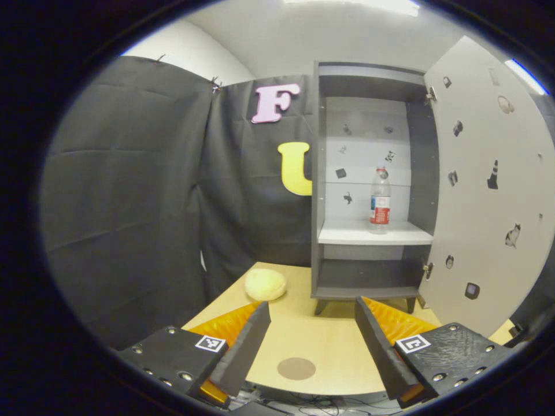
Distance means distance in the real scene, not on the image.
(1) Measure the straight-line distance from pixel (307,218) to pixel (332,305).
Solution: about 52.4 cm
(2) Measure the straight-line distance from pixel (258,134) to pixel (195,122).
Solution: about 46.3 cm
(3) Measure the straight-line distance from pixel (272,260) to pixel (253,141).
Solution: about 81.5 cm
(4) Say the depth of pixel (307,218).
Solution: about 97.0 cm
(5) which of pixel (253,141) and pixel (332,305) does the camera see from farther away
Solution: pixel (253,141)
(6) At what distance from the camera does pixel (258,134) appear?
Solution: about 103.1 cm
